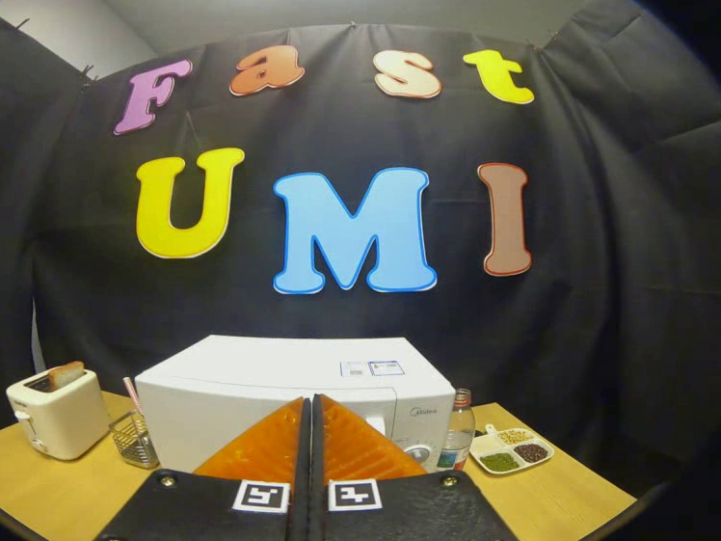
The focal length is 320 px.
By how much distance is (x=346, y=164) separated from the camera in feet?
2.189

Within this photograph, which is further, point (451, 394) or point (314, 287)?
point (314, 287)

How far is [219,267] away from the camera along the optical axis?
643mm

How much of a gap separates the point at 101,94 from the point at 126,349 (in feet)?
3.467

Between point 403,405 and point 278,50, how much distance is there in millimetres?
1074

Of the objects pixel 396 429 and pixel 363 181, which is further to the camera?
pixel 363 181

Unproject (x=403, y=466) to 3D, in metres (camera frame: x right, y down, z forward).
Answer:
(0.016, 0.071, 0.082)

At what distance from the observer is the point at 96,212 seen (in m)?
0.629

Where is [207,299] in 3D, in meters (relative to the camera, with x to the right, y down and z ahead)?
(-0.337, 0.074, 0.641)

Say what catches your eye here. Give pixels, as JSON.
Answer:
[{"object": "tan wooden table", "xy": [558, 501]}]

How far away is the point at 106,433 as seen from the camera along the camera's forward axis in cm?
40.0

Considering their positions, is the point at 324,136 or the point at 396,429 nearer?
the point at 396,429

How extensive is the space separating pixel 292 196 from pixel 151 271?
15.61 inches

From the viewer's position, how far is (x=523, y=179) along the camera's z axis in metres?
0.678

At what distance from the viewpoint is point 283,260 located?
649 millimetres

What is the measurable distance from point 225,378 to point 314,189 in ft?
1.572

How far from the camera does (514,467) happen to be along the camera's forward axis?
39.5 centimetres

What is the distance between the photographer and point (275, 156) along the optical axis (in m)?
0.670
